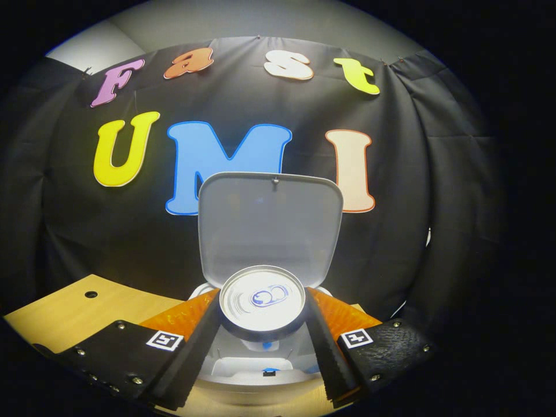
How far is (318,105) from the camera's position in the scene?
0.49m

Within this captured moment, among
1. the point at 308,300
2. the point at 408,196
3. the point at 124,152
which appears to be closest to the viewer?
the point at 308,300

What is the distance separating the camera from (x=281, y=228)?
0.26 m

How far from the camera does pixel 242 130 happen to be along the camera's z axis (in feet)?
1.54

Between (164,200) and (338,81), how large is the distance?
2.462ft

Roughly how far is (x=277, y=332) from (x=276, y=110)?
0.57 metres

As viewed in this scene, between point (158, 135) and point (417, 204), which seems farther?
point (417, 204)

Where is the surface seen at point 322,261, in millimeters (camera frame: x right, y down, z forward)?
(72, 95, 278)

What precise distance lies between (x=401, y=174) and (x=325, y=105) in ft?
1.22

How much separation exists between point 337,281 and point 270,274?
0.49 m

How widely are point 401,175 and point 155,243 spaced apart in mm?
849

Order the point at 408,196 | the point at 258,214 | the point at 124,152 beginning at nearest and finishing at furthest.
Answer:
the point at 258,214, the point at 124,152, the point at 408,196

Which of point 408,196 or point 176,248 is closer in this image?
point 176,248

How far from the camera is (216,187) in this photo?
0.23 metres

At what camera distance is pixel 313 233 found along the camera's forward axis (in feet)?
0.87

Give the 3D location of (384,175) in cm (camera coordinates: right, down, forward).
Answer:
(35.8, -12.5, 53.2)

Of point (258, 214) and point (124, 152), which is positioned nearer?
point (258, 214)

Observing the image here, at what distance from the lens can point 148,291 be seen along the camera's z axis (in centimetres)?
46.8

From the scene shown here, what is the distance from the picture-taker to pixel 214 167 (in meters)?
0.46

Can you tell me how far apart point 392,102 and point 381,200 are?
19.27 inches

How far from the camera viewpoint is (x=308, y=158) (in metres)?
0.50

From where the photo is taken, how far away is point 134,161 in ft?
1.40

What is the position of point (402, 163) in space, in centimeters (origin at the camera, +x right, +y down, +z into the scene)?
(45.5, -18.7, 53.5)
